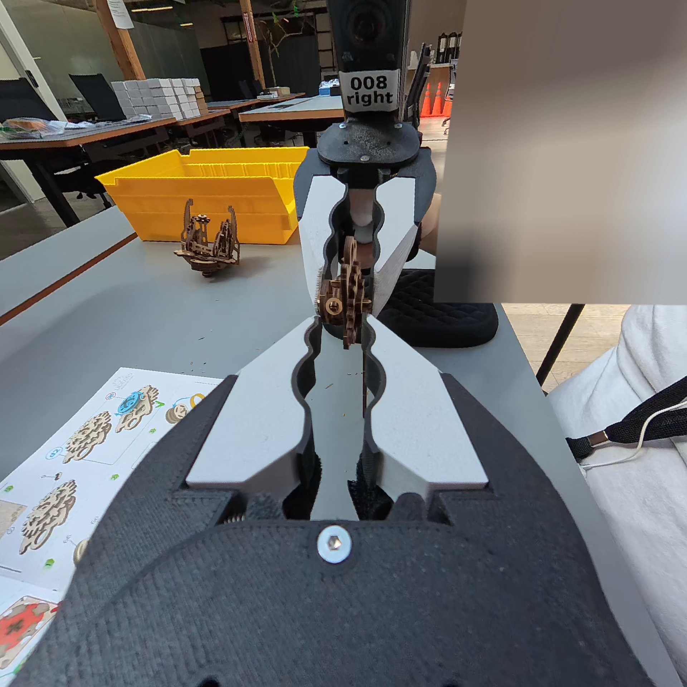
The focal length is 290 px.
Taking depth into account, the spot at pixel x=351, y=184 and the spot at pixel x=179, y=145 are 368 cm apart.
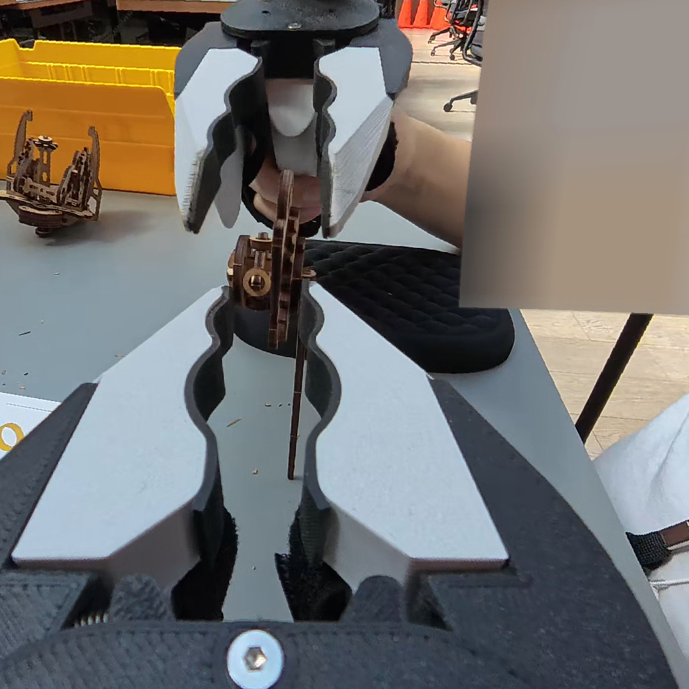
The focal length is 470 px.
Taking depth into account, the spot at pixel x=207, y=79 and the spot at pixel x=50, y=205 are 26 cm apart.
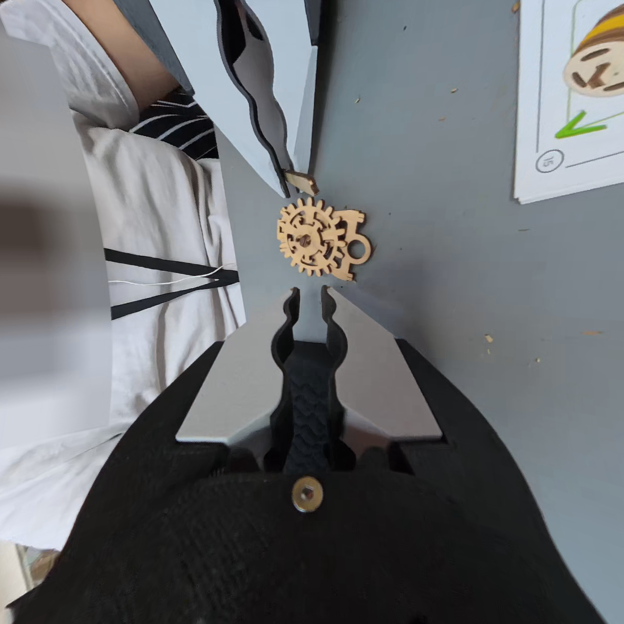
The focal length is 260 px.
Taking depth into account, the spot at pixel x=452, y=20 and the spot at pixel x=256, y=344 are 14 cm apart.
